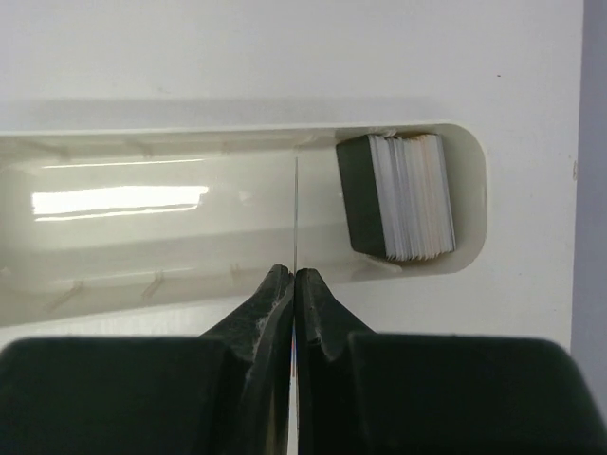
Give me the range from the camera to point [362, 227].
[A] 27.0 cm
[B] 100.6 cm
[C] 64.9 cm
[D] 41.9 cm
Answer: A
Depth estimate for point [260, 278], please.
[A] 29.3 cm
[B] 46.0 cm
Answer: A
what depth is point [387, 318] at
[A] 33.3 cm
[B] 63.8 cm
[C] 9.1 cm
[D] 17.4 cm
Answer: A
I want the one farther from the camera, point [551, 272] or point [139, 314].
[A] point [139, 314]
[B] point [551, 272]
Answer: B
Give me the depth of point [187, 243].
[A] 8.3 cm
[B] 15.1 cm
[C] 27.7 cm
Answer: C
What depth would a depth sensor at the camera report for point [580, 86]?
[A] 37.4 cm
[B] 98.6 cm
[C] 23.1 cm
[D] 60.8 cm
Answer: A
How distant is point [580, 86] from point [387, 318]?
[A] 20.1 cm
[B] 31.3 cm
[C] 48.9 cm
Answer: B
